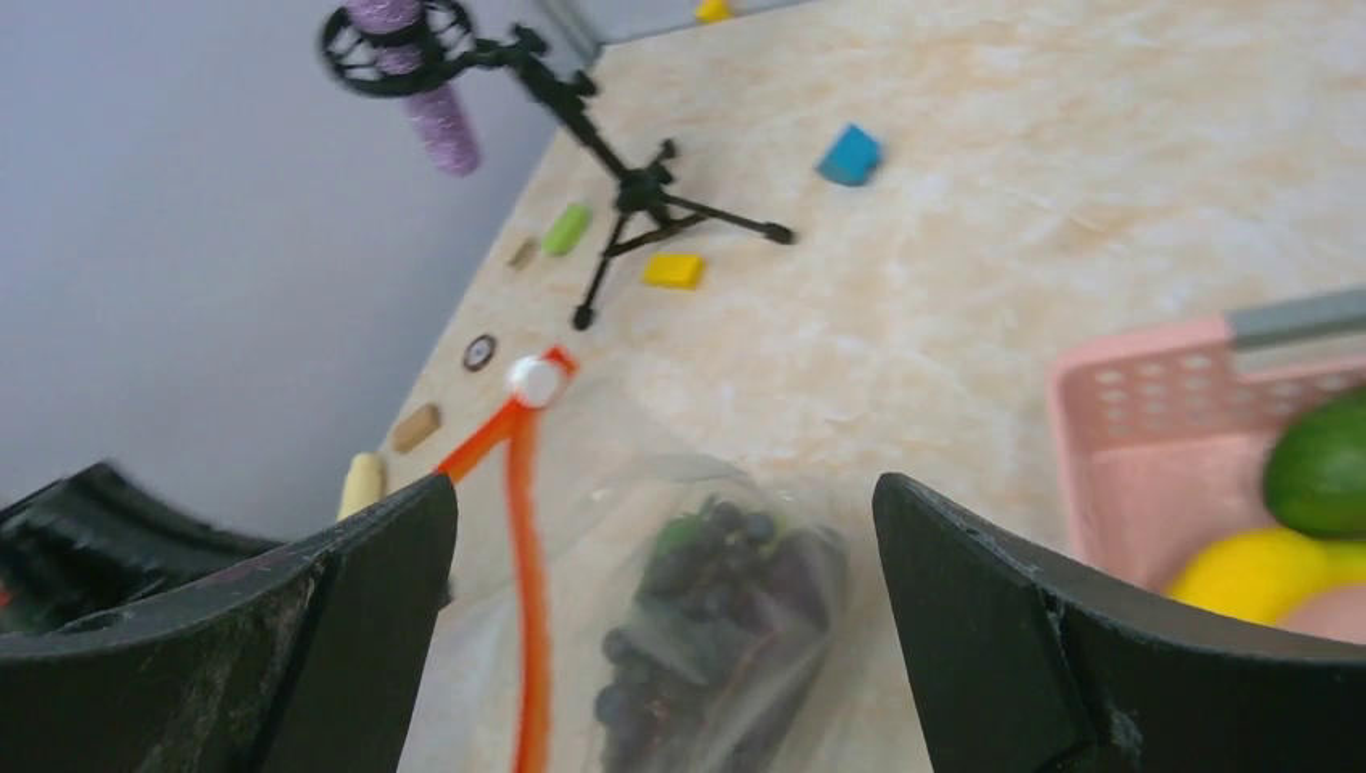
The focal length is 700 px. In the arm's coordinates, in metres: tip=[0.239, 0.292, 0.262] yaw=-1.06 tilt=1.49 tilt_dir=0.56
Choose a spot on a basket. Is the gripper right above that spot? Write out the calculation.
Basket: pixel (1173, 401)
Going straight down, the gripper lands at: (953, 694)
Offset right in the picture ≈ 0.124 m
Offset up in the picture ≈ 0.094 m
Picture right, in the arm's axes = (cos(yaw), sin(yaw)) = (cos(-1.06), sin(-1.06)) = (0.489, -0.872)
Picture up, in the arm's axes = (-sin(yaw), cos(yaw)) = (0.872, 0.489)
Move = offset right × picture right + offset up × picture up = 0.124 × (0.489, -0.872) + 0.094 × (0.872, 0.489) = (0.143, -0.062) m
Target = tip + move = (0.239, 0.292) + (0.143, -0.062) = (0.382, 0.230) m
Length of the move = √(0.143² + (-0.062)²) = 0.156 m
Lined up (within 0.02 m)? 0.156 ≥ 0.02, so no
